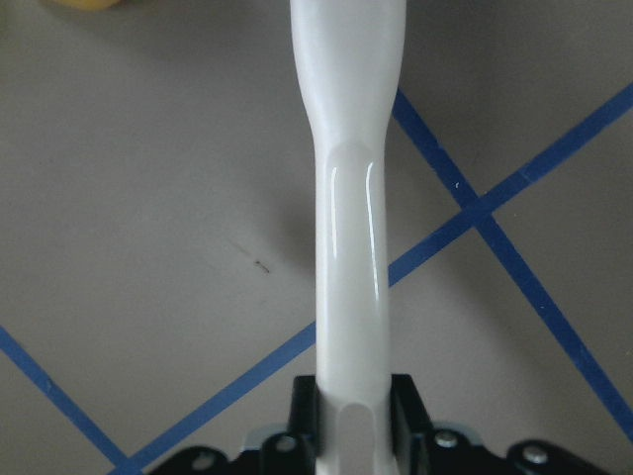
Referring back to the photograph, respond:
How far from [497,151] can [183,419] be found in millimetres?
219

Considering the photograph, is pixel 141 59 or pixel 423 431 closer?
pixel 423 431

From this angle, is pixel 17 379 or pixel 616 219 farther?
pixel 17 379

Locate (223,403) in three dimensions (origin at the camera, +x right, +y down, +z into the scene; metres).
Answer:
(-0.055, 0.093, 0.252)

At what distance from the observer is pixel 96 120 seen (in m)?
0.224

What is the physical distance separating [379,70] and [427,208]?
99mm

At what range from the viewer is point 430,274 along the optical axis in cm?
23.6

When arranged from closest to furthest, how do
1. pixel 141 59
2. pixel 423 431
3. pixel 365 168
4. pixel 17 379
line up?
pixel 423 431 < pixel 365 168 < pixel 141 59 < pixel 17 379

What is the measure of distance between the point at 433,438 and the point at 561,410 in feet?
0.575

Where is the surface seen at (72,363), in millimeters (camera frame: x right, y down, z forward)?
(-137, 71, 250)

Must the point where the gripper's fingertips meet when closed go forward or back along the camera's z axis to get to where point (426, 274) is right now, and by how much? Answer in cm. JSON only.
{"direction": "forward", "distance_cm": 7.6}

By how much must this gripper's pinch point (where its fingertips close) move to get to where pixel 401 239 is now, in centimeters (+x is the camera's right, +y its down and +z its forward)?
(2.9, -5.7, 7.3)

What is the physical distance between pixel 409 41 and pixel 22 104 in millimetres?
191

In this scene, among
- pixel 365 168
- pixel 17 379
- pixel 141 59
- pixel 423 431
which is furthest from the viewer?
pixel 17 379

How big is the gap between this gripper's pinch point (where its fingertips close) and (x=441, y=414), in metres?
0.113

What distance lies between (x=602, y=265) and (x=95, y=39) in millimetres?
274

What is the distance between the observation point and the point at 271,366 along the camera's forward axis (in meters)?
0.247

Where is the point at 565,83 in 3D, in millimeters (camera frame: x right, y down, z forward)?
(115, -71, 215)

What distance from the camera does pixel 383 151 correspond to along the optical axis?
149 mm

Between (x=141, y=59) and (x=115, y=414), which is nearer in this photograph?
(x=141, y=59)

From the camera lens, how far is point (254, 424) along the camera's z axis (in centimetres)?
25.4

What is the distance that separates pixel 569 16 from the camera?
0.688 feet

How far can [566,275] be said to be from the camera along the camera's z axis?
234 mm

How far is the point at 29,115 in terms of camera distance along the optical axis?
0.225 meters

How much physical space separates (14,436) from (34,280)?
96mm

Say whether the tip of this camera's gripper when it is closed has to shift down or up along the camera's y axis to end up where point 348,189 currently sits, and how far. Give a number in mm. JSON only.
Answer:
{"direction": "up", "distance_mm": 74}

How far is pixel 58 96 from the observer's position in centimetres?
22.2
